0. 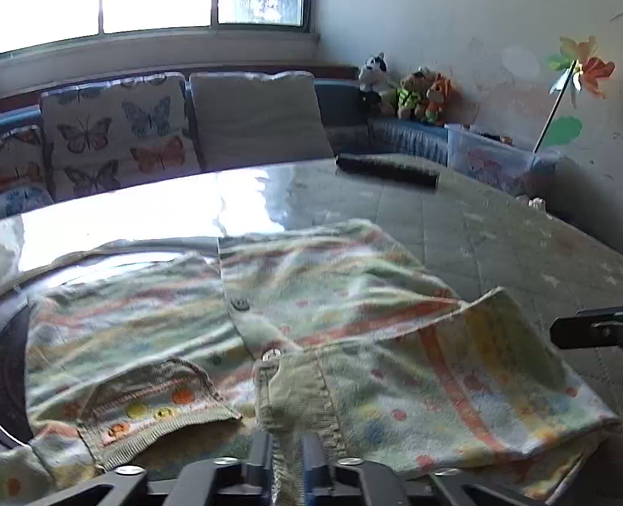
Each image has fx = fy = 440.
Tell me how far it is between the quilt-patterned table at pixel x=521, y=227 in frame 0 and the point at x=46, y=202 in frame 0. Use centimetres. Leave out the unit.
148.3
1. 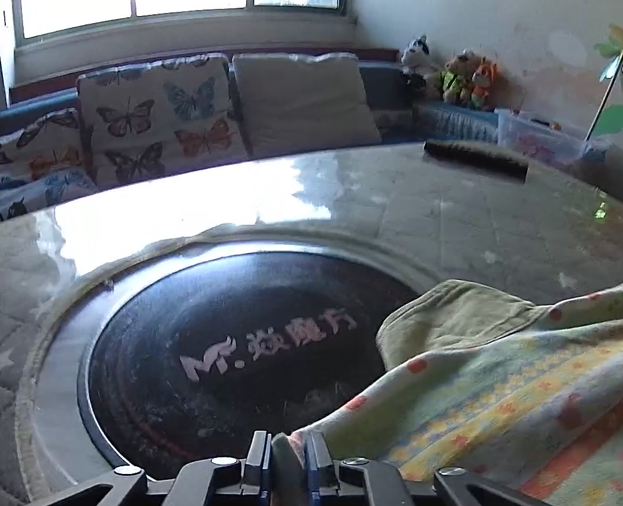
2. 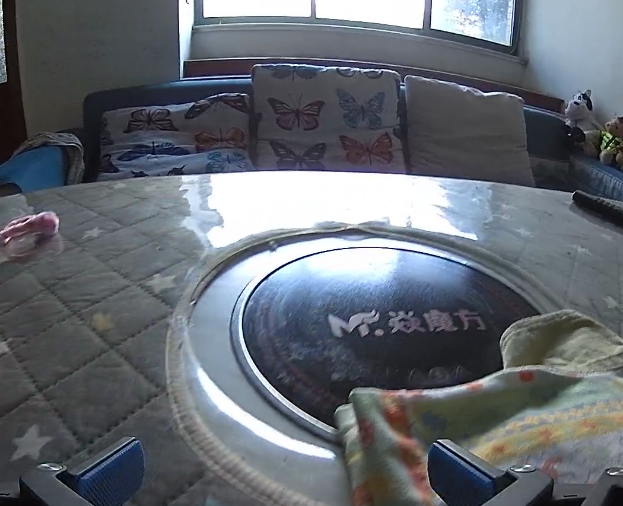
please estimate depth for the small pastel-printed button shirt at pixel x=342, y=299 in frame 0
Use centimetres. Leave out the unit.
33.3
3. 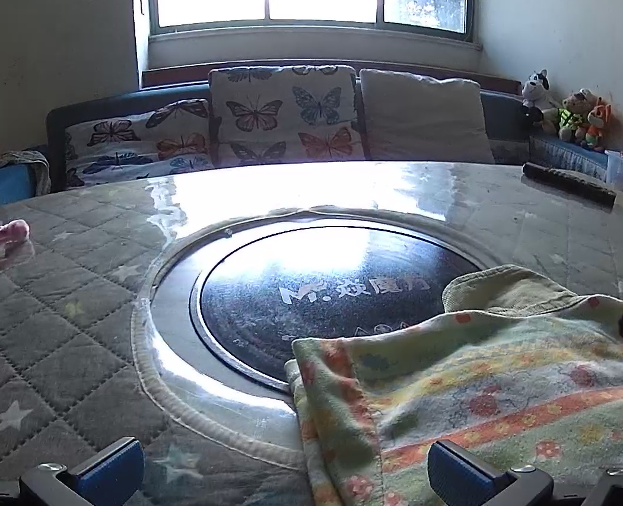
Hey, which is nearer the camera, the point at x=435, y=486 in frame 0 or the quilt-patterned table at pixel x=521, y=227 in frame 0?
point at x=435, y=486 in frame 0
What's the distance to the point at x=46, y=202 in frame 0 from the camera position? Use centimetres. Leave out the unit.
137.5
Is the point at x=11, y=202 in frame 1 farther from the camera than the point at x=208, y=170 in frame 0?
No.
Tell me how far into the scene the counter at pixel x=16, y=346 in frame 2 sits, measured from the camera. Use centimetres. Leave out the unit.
23.9
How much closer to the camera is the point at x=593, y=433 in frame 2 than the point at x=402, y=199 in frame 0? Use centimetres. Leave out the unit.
41.1
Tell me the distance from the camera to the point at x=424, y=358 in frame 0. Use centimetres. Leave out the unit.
26.1
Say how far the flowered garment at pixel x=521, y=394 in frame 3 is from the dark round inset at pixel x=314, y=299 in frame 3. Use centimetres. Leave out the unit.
16.1
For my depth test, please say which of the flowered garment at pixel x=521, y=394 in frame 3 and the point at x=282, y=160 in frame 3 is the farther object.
point at x=282, y=160 in frame 3
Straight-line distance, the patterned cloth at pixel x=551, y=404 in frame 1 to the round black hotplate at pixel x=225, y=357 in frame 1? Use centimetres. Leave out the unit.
17.7
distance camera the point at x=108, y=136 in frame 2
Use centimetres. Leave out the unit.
160.6
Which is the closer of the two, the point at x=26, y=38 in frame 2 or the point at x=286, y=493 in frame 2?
point at x=286, y=493 in frame 2
